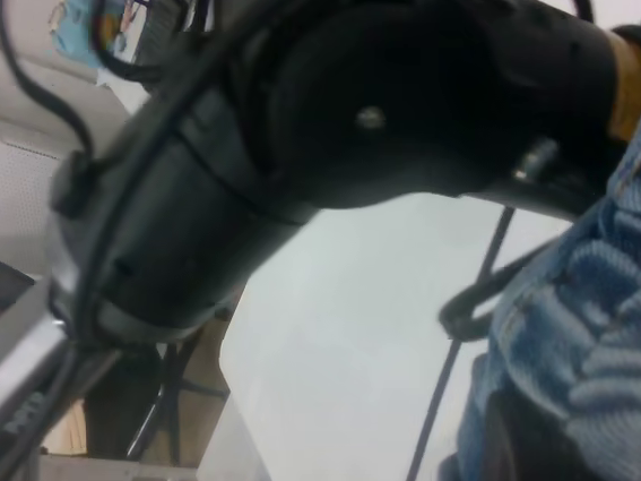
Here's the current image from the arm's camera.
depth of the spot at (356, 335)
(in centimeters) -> 63.0 cm from the camera.
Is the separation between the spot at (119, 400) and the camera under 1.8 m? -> no
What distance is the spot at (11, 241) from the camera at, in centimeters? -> 340.8 cm.
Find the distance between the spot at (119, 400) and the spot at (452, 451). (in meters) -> Best guess: 2.626 m.
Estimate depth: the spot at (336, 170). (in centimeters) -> 19.8 cm.
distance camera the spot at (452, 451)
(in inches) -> Estimated at 19.4 in.
